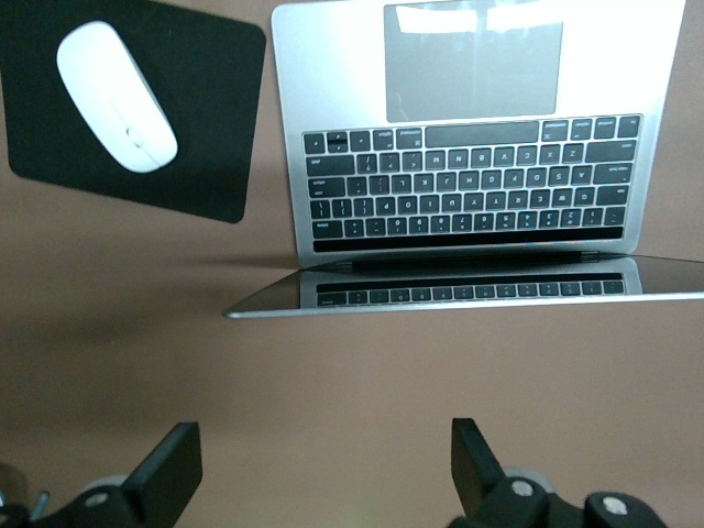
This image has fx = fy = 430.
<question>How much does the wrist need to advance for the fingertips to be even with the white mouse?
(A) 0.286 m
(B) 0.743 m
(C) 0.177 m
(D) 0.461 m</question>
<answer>C</answer>
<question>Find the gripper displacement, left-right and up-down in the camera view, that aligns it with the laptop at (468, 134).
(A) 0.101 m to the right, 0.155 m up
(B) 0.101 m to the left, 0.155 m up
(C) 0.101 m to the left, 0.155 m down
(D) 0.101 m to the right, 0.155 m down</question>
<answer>A</answer>
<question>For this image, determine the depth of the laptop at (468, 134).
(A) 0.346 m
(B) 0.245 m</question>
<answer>A</answer>
